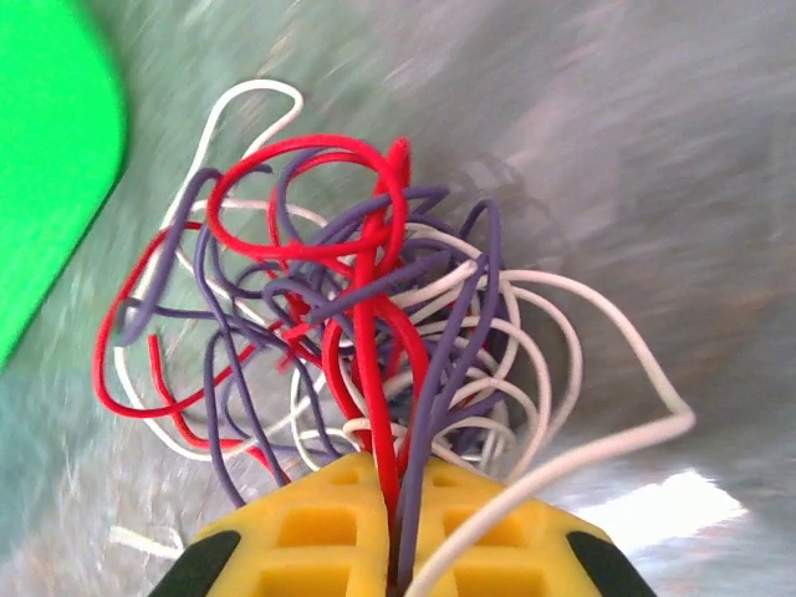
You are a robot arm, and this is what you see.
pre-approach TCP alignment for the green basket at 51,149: 3.5 inches to the left, 2.0 inches up
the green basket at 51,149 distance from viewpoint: 4.8 inches
